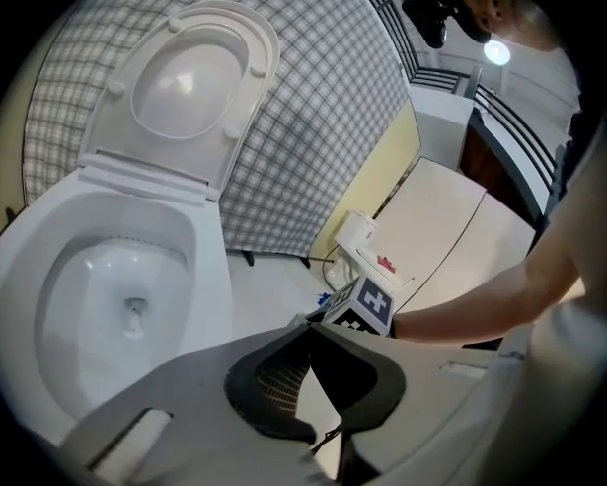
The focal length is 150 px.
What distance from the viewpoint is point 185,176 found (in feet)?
0.958

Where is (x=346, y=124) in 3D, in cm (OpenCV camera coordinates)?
(26.4, -71.6, 75.1)

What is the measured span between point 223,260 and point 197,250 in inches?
1.67

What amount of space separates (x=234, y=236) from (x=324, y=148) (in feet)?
2.392

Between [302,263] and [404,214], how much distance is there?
1.253m

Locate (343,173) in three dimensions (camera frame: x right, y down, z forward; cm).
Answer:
(28.6, -49.3, 98.1)

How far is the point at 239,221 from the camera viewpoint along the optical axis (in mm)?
771

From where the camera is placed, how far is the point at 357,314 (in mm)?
156

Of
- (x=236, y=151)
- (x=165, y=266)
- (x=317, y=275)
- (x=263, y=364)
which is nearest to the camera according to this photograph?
(x=263, y=364)

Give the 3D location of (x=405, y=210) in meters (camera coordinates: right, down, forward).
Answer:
(1.145, -0.365, 1.479)

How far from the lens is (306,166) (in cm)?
79.7

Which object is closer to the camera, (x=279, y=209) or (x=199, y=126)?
(x=199, y=126)

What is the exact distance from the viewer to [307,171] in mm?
821

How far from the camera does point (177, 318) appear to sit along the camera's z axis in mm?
243

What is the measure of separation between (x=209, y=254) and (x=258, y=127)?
605mm

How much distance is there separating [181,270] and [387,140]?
151.9 centimetres

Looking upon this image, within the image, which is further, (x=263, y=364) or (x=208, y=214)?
(x=208, y=214)

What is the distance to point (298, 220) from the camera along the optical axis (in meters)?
1.028

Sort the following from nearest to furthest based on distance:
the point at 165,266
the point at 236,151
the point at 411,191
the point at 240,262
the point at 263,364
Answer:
1. the point at 263,364
2. the point at 165,266
3. the point at 236,151
4. the point at 240,262
5. the point at 411,191

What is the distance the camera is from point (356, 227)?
3.716ft

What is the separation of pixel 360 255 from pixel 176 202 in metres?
1.112

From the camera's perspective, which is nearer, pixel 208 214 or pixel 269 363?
pixel 269 363

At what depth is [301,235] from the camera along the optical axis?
3.744 feet
